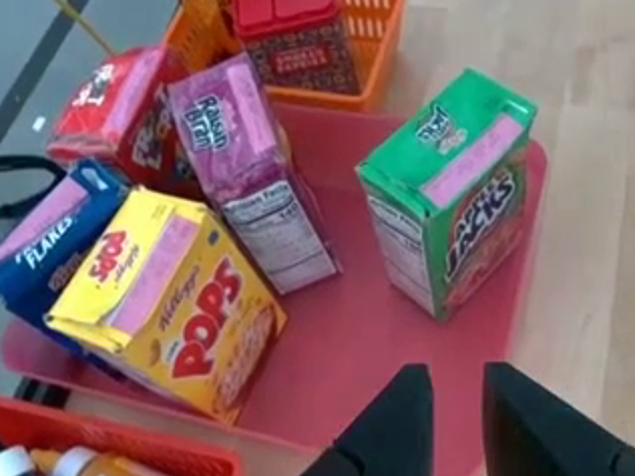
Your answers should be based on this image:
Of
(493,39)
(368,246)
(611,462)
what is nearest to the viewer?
(611,462)

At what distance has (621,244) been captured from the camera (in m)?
0.364

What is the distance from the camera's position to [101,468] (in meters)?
0.334

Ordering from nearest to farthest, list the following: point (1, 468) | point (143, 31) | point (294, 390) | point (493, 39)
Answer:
1. point (1, 468)
2. point (294, 390)
3. point (493, 39)
4. point (143, 31)

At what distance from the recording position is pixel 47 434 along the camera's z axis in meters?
0.349

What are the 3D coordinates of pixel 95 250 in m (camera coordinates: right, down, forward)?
(-0.094, 0.006, 0.289)

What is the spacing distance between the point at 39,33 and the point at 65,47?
0.397ft

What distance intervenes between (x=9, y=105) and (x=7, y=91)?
0.207 feet

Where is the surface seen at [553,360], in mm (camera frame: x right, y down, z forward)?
(129, 67, 340)

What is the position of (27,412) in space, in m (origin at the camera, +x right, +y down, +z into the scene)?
(-0.142, 0.087, 0.333)

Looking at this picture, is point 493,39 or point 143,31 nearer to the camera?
point 493,39

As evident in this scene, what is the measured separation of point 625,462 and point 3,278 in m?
0.277

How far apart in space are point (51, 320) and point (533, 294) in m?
0.247

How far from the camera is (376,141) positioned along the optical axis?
39.4 cm

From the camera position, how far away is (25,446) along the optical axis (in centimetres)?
36.6

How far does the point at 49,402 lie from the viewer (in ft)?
1.275

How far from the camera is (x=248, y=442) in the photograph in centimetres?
36.0

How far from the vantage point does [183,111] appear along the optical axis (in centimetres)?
31.5

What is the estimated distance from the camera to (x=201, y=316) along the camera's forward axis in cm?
30.5

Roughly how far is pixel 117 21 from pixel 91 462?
1.739 m

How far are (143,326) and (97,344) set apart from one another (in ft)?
0.063

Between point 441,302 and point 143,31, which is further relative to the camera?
point 143,31

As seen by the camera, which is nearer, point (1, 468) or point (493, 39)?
point (1, 468)
